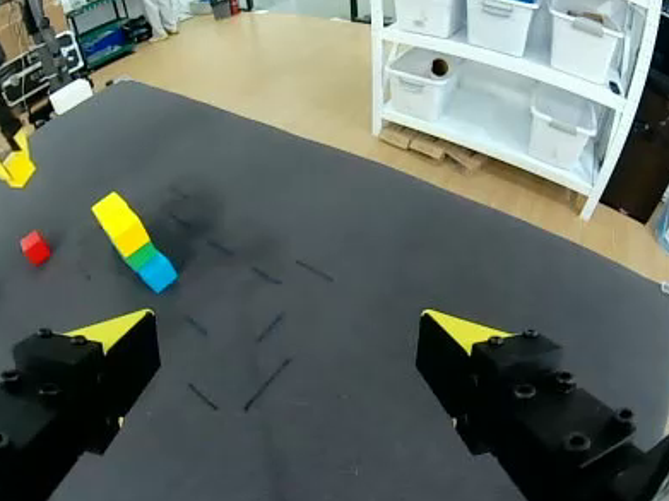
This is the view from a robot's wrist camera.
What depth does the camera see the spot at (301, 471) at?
23.9cm
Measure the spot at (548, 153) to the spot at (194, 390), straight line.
151.0cm
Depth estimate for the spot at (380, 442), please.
25.3cm
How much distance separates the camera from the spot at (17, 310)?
31.4cm
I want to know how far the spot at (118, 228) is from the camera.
28.3cm
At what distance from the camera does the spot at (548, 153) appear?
128.1cm
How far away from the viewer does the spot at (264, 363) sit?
29.9cm
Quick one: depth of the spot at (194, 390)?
28.0cm
